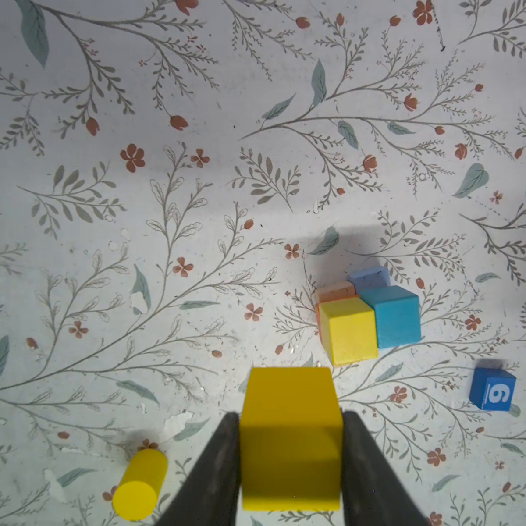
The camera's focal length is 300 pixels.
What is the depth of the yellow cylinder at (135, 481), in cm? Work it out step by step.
Actual size ≈ 2.8 cm
Edges: (123, 476), (159, 493)
Apparent size = √((159 - 123)² + (493 - 476)²) = 40 px
Distance = focal length · actual size / apparent size = 300 · 2.8 / 40 = 21.0 cm
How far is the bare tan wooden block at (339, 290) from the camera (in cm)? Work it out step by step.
Actual size ≈ 3.2 cm
Edges: (313, 296), (354, 287)
Apparent size = √((354 - 313)² + (296 - 287)²) = 42 px
Distance = focal length · actual size / apparent size = 300 · 3.2 / 42 = 22.9 cm
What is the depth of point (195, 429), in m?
0.24
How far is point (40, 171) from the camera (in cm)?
20.3
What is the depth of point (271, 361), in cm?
24.3
